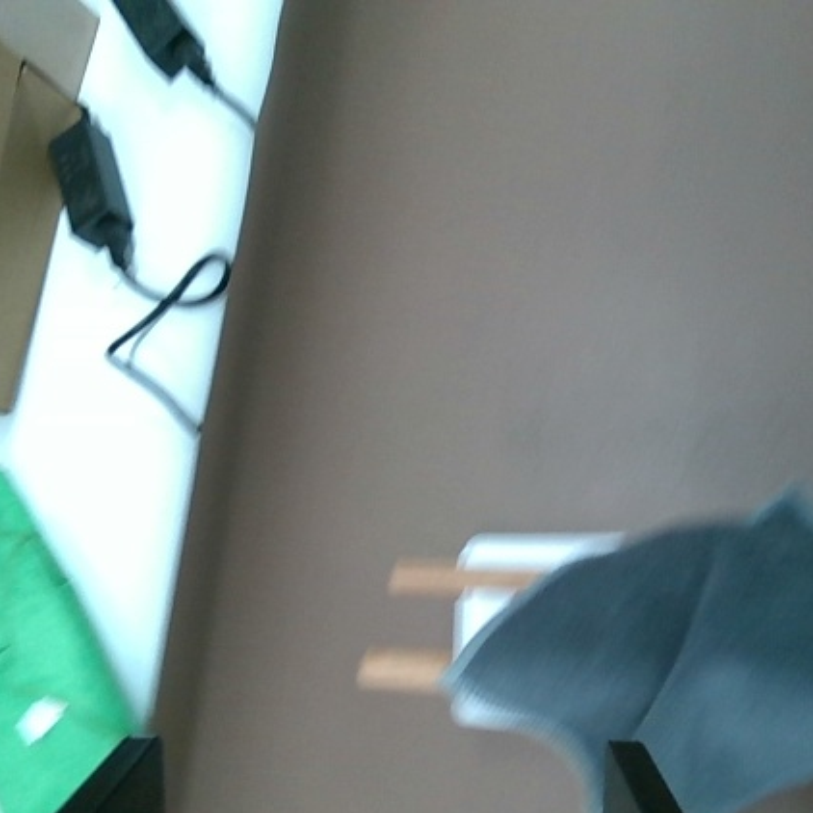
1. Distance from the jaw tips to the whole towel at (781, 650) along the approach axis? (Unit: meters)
About 0.095 m
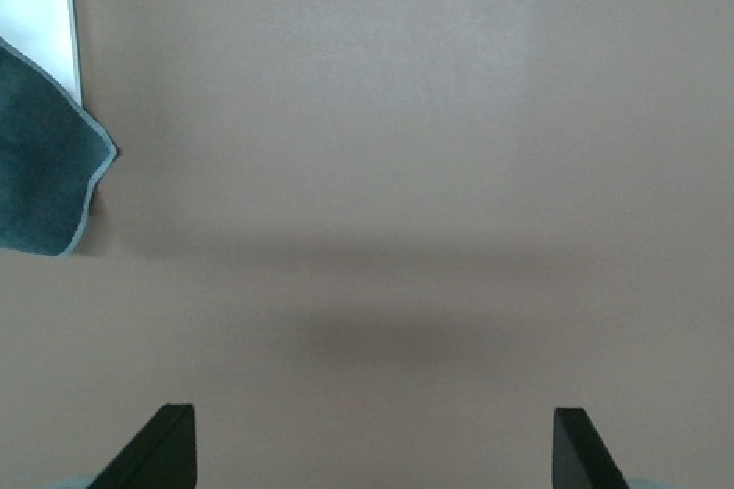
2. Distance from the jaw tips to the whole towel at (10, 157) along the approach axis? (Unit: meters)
About 0.277 m
